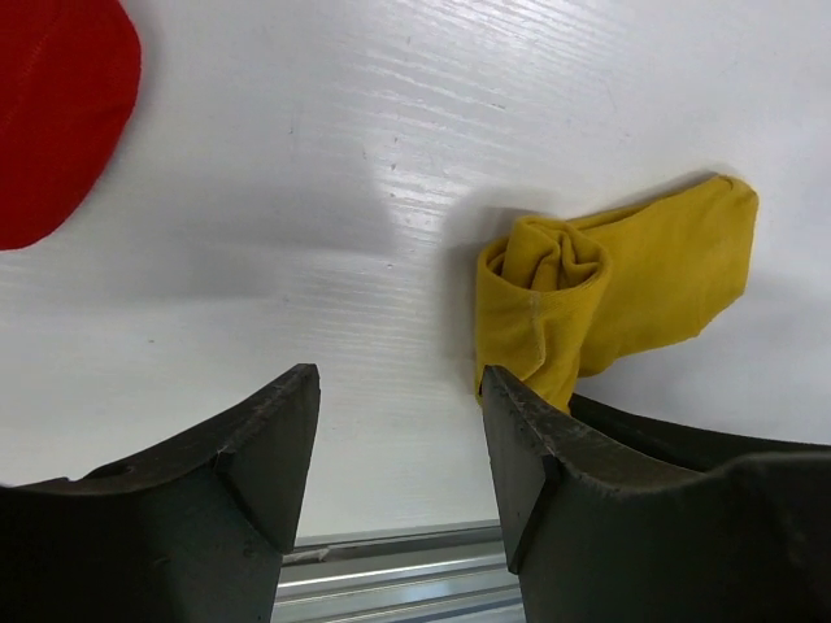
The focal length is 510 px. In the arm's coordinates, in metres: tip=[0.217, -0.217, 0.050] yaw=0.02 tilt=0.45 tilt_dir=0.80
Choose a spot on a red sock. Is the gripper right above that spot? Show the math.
Red sock: pixel (70, 52)
Spot straight below the gripper: (363, 302)
Gap right in the picture ≈ -0.063 m
Gap up in the picture ≈ 0.084 m
Picture right, in the arm's axes = (cos(yaw), sin(yaw)) = (cos(0.02), sin(0.02)) = (1.000, 0.020)
Picture up, in the arm's axes = (-sin(yaw), cos(yaw)) = (-0.020, 1.000)
Move = gap right × picture right + gap up × picture up = -0.063 × (1.000, 0.020) + 0.084 × (-0.020, 1.000) = (-0.065, 0.083) m
Goal = tip + move = (0.217, -0.217) + (-0.065, 0.083) = (0.152, -0.134) m
Length of the move = √((-0.065)² + 0.083²) = 0.105 m
Lined up (within 0.02 m)? 0.105 ≥ 0.02, so no
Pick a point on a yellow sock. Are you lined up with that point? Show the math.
Yellow sock: pixel (581, 292)
Spot straight below the gripper: (363, 302)
Gap right in the picture ≈ 0.064 m
Gap up in the picture ≈ 0.011 m
Picture right, in the arm's axes = (cos(yaw), sin(yaw)) = (cos(0.02), sin(0.02)) = (1.000, 0.020)
Picture up, in the arm's axes = (-sin(yaw), cos(yaw)) = (-0.020, 1.000)
Move = gap right × picture right + gap up × picture up = 0.064 × (1.000, 0.020) + 0.011 × (-0.020, 1.000) = (0.064, 0.012) m
Goal = tip + move = (0.217, -0.217) + (0.064, 0.012) = (0.281, -0.205) m
Length of the move = √(0.064² + 0.012²) = 0.065 m
Lined up (within 0.02 m)? 0.065 ≥ 0.02, so no
